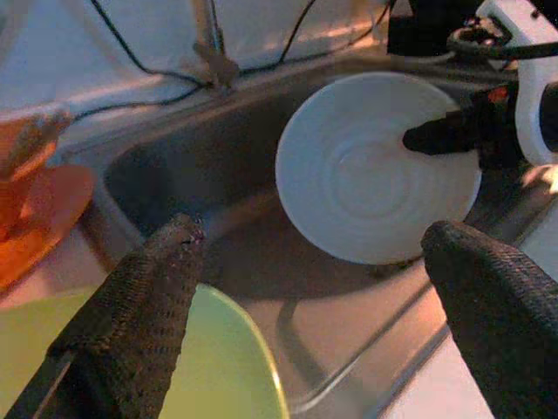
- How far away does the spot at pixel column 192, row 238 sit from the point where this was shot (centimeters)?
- 9.1 cm.
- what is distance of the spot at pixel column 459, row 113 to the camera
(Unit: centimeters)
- 26.6 cm.
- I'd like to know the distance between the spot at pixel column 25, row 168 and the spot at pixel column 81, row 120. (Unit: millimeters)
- 225 mm.
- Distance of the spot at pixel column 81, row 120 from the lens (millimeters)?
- 458 mm.
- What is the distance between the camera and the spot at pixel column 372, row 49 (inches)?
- 25.8 in.
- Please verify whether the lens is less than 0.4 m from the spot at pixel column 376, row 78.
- Yes.
